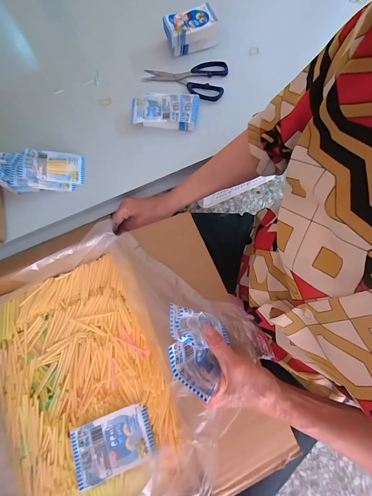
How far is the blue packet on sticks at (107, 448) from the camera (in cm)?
33.0
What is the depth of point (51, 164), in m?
0.433
